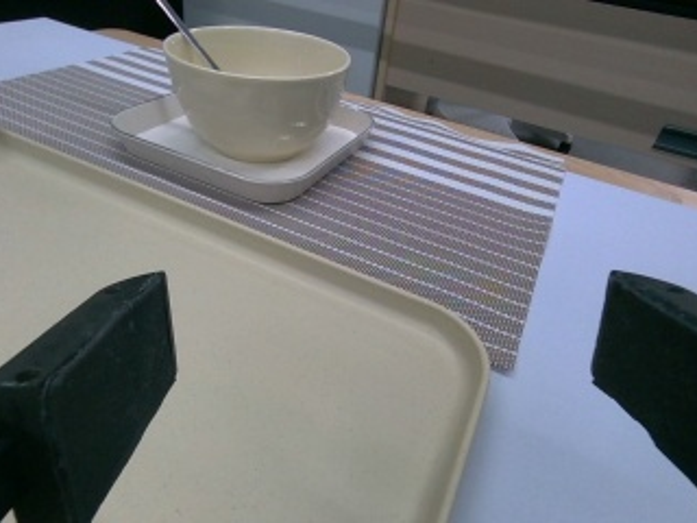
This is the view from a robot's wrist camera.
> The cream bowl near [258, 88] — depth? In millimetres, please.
It's about 265 mm away.
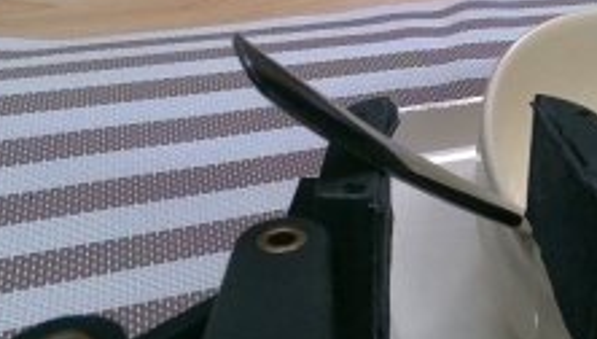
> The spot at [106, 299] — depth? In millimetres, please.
It's about 179 mm away.
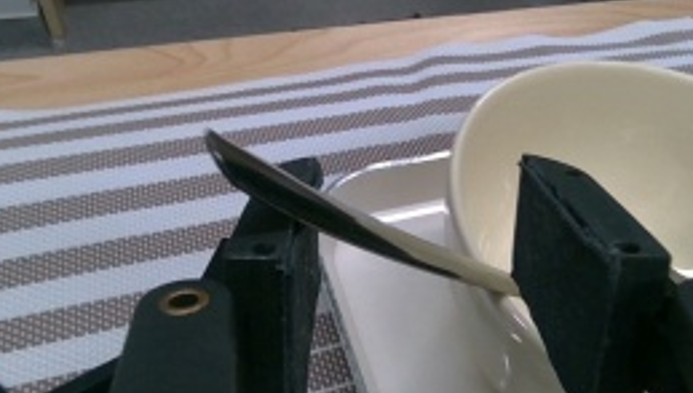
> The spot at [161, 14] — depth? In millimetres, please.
It's about 1362 mm away.
